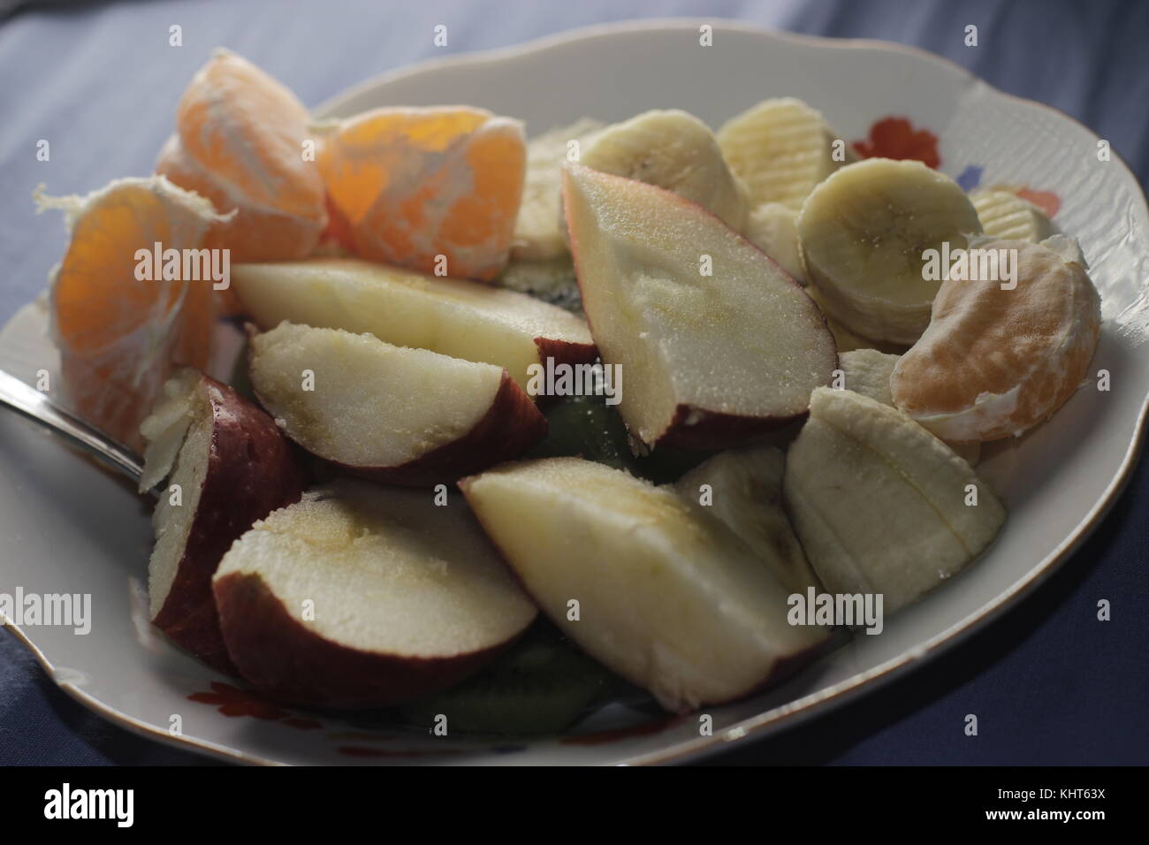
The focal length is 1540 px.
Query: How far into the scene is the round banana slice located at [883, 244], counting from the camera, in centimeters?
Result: 29.0 cm
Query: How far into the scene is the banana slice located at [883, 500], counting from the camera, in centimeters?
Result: 25.9 cm
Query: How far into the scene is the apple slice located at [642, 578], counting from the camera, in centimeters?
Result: 24.4 cm
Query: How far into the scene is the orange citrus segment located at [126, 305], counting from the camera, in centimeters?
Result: 30.6 cm
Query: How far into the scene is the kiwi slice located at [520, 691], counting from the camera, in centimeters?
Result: 25.8 cm
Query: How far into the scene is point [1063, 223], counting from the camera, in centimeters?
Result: 30.7 cm
